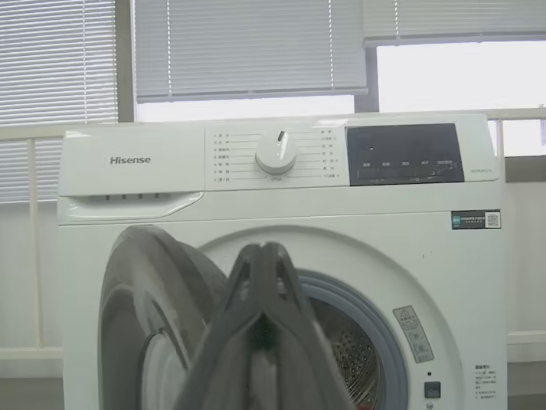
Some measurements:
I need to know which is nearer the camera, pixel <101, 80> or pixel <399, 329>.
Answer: pixel <399, 329>
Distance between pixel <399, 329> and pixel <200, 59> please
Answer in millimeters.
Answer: 1097
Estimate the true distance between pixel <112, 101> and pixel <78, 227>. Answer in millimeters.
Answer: 896
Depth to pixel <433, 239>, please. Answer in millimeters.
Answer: 494
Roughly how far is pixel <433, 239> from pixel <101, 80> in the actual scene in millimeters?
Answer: 1186
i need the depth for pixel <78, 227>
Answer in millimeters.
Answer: 489
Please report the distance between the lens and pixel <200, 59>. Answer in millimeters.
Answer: 1270
